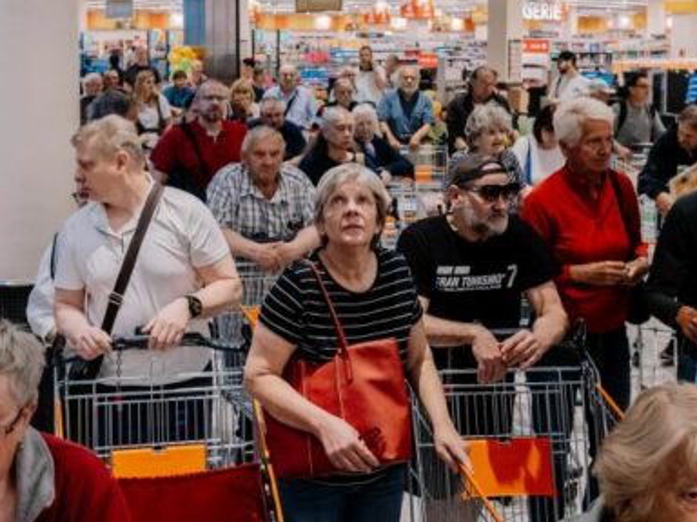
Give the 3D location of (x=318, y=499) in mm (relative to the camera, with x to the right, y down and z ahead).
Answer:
(-80, 629, 3199)

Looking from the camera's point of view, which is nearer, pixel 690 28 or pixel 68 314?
pixel 68 314

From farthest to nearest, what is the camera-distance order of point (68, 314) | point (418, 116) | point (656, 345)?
point (418, 116)
point (656, 345)
point (68, 314)

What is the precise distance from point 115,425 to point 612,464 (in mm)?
2073

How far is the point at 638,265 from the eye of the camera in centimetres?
435

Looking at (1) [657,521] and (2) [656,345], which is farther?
(2) [656,345]

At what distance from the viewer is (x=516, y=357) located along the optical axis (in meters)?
3.65

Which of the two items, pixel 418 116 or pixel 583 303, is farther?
pixel 418 116

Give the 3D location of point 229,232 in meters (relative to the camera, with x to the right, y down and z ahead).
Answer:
(-0.55, -0.13, 5.56)

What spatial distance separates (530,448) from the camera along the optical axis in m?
3.53

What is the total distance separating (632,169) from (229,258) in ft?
22.4

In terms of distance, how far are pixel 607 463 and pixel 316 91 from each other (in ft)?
67.8

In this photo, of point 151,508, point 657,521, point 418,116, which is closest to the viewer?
point 657,521

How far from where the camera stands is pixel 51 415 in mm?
4495

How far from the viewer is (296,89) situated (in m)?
13.3

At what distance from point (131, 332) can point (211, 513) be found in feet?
3.23

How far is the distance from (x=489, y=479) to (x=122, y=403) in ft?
3.67

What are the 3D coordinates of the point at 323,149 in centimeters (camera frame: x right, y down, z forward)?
(-14, -64, 689)

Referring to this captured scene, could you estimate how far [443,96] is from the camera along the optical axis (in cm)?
2111

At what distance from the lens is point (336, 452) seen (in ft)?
9.77

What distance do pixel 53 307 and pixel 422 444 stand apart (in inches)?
50.9

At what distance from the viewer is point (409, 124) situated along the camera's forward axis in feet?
38.7

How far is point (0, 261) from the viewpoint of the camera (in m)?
5.69
